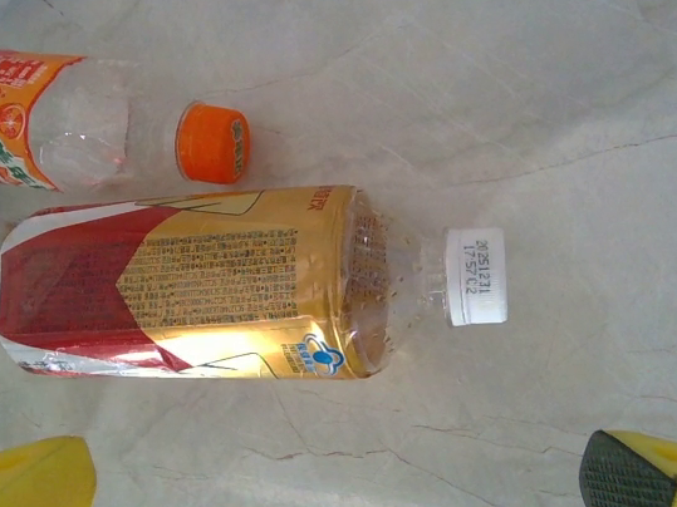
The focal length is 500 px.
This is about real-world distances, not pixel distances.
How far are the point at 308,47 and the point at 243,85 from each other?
3.3 cm

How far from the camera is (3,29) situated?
257 mm

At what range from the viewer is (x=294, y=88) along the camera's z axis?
0.692 feet

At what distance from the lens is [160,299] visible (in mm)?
156

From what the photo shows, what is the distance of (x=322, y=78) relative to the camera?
8.15 inches

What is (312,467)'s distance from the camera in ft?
0.695

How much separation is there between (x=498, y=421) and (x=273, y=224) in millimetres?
115

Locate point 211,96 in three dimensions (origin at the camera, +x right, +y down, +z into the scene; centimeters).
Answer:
(-5.7, -7.1, 22.3)

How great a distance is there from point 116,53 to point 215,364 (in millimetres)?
170

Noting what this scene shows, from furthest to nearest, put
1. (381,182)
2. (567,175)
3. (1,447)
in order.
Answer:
(1,447) > (381,182) > (567,175)

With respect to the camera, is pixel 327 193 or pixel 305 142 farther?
pixel 305 142

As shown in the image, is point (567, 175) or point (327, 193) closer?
point (327, 193)

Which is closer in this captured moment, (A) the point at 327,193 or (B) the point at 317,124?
(A) the point at 327,193

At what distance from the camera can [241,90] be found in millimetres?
219

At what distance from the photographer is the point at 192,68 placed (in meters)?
0.226

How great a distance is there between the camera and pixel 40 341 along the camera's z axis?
17.1cm

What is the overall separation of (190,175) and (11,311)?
82 mm

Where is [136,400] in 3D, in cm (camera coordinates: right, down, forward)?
(-10.1, 7.4, 24.1)

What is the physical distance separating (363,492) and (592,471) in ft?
0.444

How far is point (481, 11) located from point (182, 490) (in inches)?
9.72

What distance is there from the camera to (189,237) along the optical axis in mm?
157

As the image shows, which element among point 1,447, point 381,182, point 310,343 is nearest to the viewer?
point 310,343

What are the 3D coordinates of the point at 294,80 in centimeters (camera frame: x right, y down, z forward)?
(-1.9, -7.3, 21.1)
